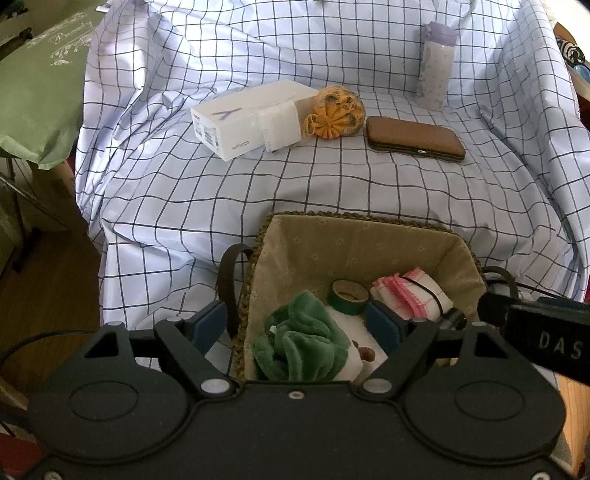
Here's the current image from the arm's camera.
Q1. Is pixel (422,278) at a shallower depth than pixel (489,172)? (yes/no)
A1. yes

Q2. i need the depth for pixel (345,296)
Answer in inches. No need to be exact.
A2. 11 inches

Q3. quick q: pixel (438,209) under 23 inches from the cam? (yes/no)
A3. yes

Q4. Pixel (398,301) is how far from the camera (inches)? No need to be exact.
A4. 10 inches

